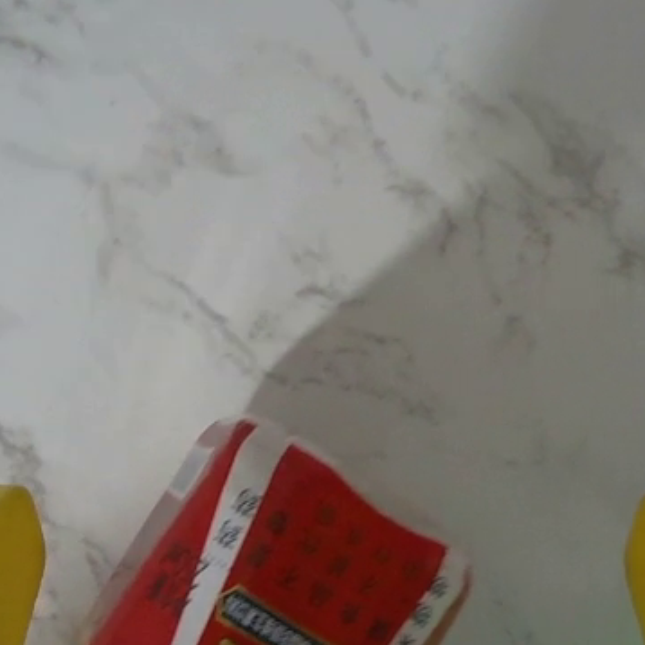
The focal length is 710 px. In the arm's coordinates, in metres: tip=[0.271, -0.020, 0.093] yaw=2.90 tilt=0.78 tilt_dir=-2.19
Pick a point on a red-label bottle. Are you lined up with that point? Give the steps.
Red-label bottle: at (292, 608)
Spot straight below the gripper: (280, 509)
Gap right in the image ≈ 0.002 m
Gap up in the image ≈ -0.016 m
Image right, in the arm's axes = (cos(yaw), sin(yaw)) = (cos(2.90), sin(2.90)) = (-0.971, 0.239)
Image up, in the arm's axes = (-sin(yaw), cos(yaw)) = (-0.239, -0.971)
Move = gap right * image right + gap up * image up = 0.002 * (-0.971, 0.239) + (-0.016) * (-0.239, -0.971) = (0.002, 0.016) m
Target = tip + move = (0.271, -0.020) + (0.002, 0.016) = (0.273, -0.004) m
Length of the move = sqrt(0.002^2 + 0.016^2) = 0.016 m
Lined up (within 0.02 m)? 0.016 < 0.02, so yes
